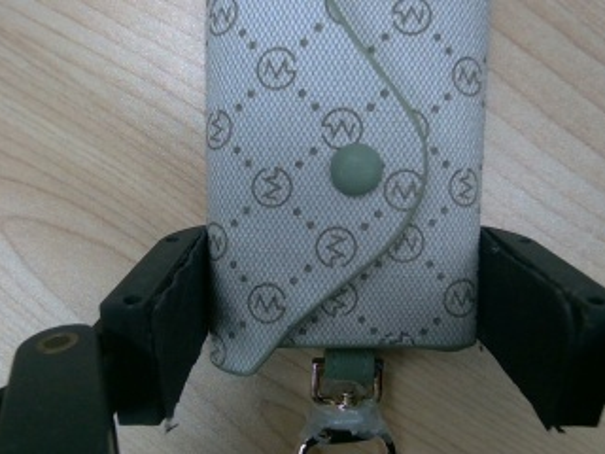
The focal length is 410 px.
Now determine: point column 69, row 76 or the grey monogram key pouch near column 343, row 122, which is farther from the camera?

Point column 69, row 76

How far is the grey monogram key pouch near column 343, row 122 located from point column 388, row 227? A rough figure will do.

2 centimeters

Please report the distance between the lens and point column 125, row 366. A rough figure will do.

7 centimeters

Can you tell if point column 399, row 142 is closer to the camera than point column 511, row 93?

Yes

Which of point column 388, row 227 and point column 271, row 411 is at the greater distance from the camera?

Point column 271, row 411

Please report the distance between the lens and point column 433, row 324. A rough figure will do.

8 centimeters

Could you work out the distance between point column 511, row 93 and point column 399, row 142? A rough figure will do.

5 centimeters

